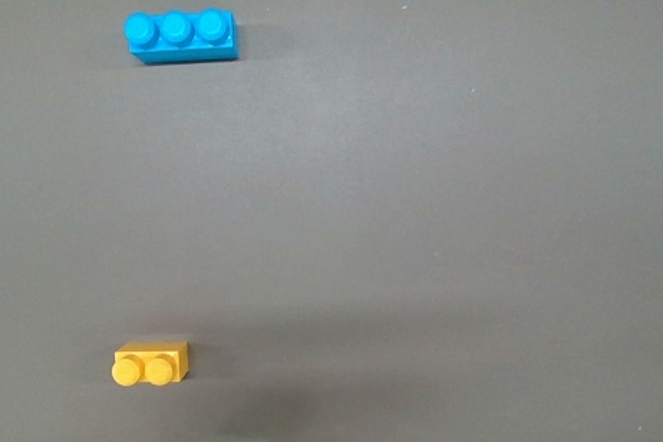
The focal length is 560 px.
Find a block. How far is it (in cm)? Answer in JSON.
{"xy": [171, 38], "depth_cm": 48.4}
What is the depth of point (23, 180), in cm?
55.1
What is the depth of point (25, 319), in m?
0.569
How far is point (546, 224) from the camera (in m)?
0.546
